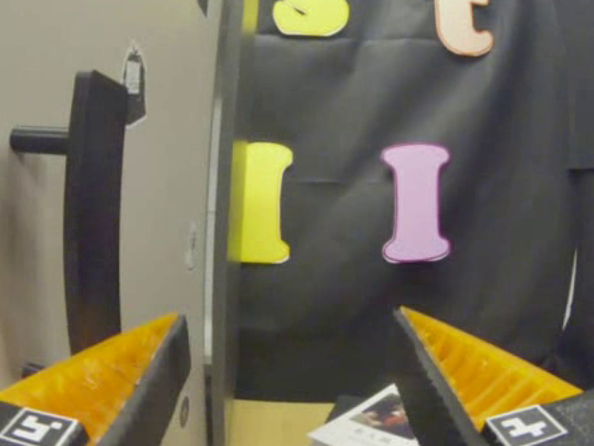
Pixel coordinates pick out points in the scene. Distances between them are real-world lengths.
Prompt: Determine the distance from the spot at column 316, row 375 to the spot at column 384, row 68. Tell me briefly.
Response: Close to 94.7 cm.

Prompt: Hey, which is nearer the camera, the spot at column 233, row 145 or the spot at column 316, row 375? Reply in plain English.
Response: The spot at column 233, row 145, by the look of it.

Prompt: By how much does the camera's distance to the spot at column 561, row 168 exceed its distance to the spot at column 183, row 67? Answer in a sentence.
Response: The spot at column 561, row 168 is farther by 68.6 cm.

